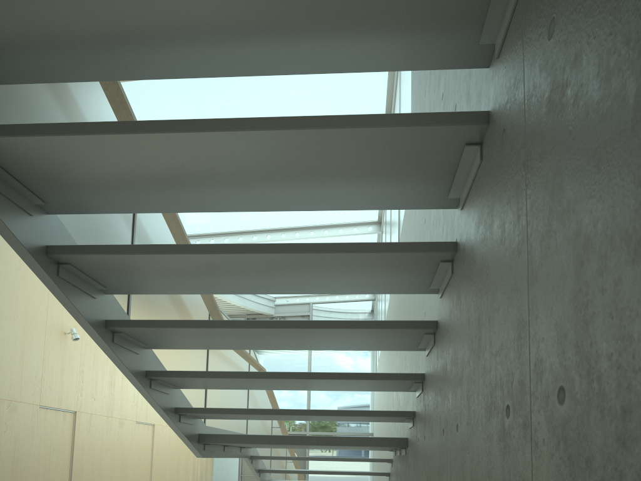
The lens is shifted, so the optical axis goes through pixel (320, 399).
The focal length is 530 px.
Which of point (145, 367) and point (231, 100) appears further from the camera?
point (231, 100)

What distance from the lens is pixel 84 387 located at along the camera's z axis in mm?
8398

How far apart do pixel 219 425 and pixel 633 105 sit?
411 centimetres

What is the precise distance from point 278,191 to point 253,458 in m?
4.15

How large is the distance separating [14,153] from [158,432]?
33.7ft

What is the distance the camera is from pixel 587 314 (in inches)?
30.4

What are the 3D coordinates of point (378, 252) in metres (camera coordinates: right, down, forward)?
(0.21, -0.52, 1.89)

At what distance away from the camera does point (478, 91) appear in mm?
1547

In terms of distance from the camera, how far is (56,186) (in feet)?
5.87

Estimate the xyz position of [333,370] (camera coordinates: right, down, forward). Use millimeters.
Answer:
(382, -872, 15830)

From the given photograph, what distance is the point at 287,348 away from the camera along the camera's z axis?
9.26 feet

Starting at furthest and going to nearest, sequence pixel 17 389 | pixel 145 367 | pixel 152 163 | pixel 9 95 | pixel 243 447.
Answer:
1. pixel 17 389
2. pixel 243 447
3. pixel 145 367
4. pixel 9 95
5. pixel 152 163

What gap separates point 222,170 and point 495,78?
2.69 ft

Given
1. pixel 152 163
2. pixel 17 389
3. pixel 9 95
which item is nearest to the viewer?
pixel 152 163

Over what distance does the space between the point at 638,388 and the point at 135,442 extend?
34.7ft

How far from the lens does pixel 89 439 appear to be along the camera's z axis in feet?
28.1

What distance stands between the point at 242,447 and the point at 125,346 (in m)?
2.70

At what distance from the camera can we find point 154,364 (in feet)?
9.97

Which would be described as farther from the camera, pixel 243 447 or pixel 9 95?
pixel 243 447

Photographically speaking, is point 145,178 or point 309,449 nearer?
point 145,178

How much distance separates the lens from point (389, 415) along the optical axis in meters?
3.27

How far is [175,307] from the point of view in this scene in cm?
343

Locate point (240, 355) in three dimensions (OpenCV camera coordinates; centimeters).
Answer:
(-73, -41, 487)
